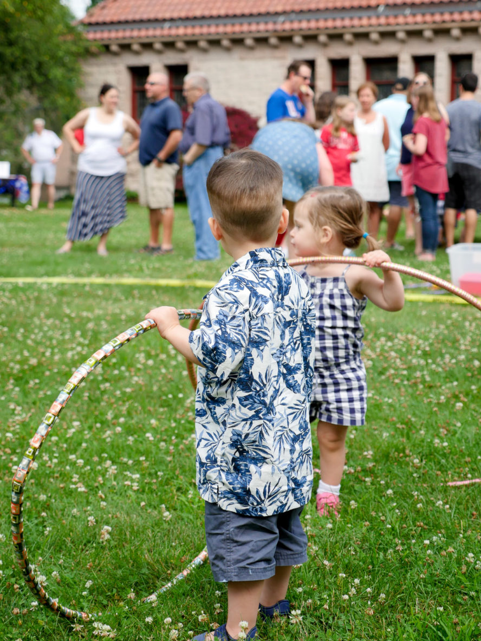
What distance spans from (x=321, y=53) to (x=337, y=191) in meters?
22.2

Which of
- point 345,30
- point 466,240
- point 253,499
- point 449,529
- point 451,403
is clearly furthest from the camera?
point 345,30

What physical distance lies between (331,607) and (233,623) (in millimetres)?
423

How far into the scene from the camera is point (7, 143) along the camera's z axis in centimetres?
2679

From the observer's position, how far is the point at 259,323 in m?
2.52

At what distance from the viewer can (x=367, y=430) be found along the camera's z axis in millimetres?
4675

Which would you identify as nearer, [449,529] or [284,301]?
[284,301]

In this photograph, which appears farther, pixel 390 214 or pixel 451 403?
pixel 390 214

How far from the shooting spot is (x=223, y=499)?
8.61 feet

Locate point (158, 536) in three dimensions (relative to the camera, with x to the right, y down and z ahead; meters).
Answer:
(-0.35, 0.92, 3.53)

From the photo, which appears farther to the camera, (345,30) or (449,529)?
(345,30)

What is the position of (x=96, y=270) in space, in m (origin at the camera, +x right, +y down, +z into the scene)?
(-1.78, -0.61, 10.14)

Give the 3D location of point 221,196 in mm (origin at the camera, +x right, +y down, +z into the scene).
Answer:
(-60, -389, 2581)

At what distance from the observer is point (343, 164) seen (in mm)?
10189

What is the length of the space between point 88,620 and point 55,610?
18 centimetres

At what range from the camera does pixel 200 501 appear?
3869mm

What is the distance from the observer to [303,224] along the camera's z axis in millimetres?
3701

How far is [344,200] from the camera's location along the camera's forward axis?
361 centimetres

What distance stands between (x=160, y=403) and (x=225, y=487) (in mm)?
2668

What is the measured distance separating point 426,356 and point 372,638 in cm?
368

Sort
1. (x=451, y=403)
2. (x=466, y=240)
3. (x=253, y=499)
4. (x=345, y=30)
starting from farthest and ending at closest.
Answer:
(x=345, y=30), (x=466, y=240), (x=451, y=403), (x=253, y=499)

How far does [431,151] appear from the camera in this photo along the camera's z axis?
10512 millimetres

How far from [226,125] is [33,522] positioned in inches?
324
